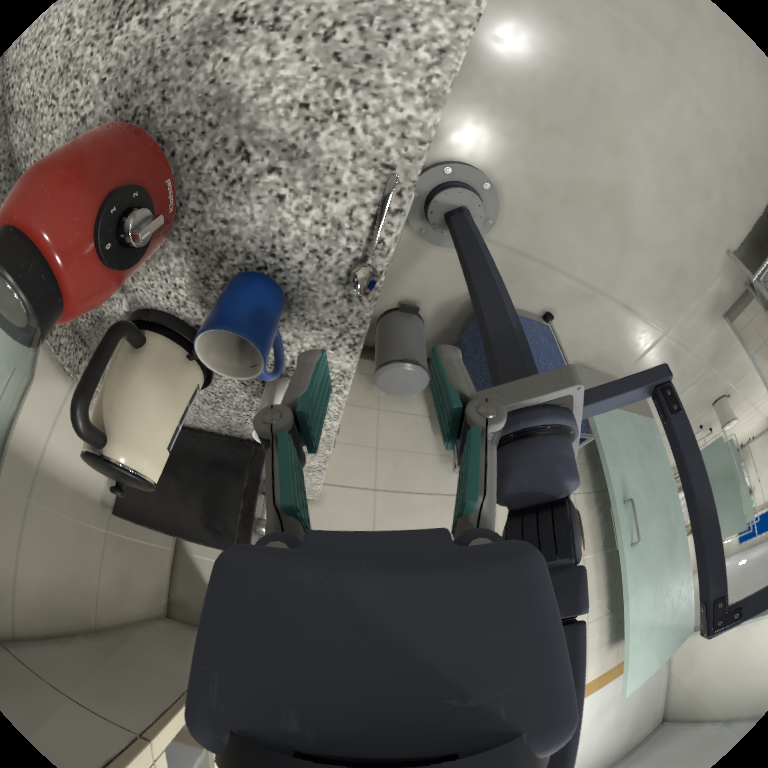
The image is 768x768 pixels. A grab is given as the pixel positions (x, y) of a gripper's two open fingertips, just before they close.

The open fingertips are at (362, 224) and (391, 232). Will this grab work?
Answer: Yes

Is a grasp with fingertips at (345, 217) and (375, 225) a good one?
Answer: No

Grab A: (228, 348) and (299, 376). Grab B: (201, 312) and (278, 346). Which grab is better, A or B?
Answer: B

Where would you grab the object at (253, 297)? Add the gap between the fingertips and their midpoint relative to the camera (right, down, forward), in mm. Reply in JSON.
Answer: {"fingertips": [[200, 317], [275, 351]], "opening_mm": 90, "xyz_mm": [-152, -52, 289]}

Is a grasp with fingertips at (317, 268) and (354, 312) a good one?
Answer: No

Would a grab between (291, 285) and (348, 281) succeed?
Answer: No

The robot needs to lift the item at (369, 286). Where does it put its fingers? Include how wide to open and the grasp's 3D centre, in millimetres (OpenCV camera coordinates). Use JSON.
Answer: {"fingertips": [[340, 278], [388, 277]], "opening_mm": 51, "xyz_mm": [-21, -112, 309]}

